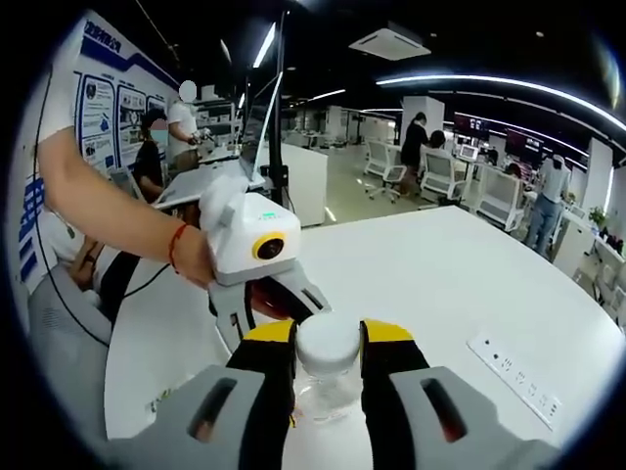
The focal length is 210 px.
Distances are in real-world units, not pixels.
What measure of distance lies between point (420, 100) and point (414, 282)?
240.32 inches

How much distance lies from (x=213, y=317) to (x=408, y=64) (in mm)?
5132

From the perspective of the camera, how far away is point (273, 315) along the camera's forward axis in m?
0.199

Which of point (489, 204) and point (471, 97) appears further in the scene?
point (471, 97)

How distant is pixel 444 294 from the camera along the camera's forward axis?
34.2 cm

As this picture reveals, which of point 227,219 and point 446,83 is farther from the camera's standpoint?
point 446,83

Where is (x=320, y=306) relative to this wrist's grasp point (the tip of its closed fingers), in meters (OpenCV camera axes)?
(-0.015, 0.020, 0.059)

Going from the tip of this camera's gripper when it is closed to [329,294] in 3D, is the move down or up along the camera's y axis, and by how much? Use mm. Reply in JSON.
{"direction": "down", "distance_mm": 60}

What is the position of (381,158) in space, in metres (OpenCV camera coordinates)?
(0.898, -1.091, 3.028)

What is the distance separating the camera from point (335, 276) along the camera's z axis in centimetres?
39.2

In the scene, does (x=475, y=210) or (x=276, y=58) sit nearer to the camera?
(x=276, y=58)

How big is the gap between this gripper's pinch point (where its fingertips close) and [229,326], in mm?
85

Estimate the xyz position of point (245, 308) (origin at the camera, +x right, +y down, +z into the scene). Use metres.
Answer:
(-0.063, 0.065, 0.149)

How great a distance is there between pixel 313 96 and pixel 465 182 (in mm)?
4470

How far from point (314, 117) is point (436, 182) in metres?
4.047

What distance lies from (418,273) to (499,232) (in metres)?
0.538

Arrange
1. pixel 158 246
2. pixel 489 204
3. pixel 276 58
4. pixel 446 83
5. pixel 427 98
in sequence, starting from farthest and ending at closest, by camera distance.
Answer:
pixel 427 98 > pixel 446 83 > pixel 489 204 > pixel 276 58 > pixel 158 246

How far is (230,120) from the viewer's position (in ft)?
13.625

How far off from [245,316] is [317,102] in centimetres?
600.5

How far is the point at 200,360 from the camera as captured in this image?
20.1cm

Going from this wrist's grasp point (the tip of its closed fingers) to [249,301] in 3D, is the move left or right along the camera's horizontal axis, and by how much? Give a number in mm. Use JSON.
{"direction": "left", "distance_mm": 76}

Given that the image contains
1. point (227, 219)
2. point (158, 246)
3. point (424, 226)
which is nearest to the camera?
point (227, 219)

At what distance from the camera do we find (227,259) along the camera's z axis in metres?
0.140

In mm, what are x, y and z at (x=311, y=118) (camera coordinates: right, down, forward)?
(-360, -3008, 5156)

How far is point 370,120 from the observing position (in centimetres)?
510.5

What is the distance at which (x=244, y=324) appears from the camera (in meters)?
0.139

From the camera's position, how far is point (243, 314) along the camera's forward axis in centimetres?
14.3
